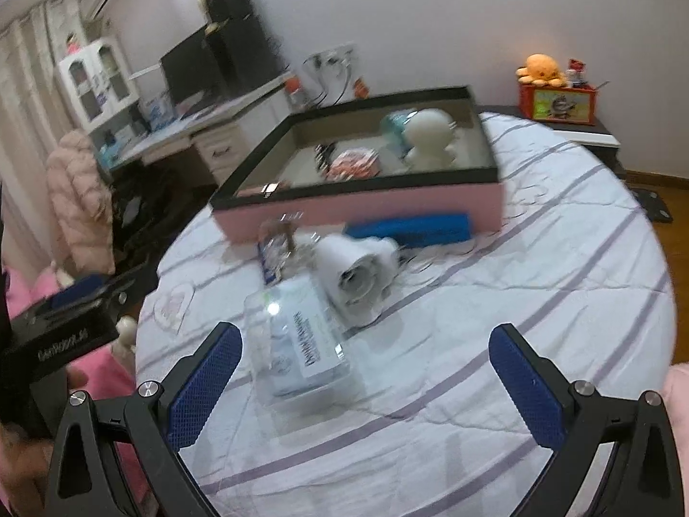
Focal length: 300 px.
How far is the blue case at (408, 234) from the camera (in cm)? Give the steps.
True size ~ 2.6 cm
Opposite edges: (406, 216), (410, 249)
Apparent size = sqrt((410 - 406)**2 + (249 - 216)**2) = 33 px
Distance = focal length * true size / apparent size = 300 * 2.6 / 33 = 23.6 cm
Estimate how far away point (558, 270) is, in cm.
18.1
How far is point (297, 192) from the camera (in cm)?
24.7
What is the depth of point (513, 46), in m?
0.969
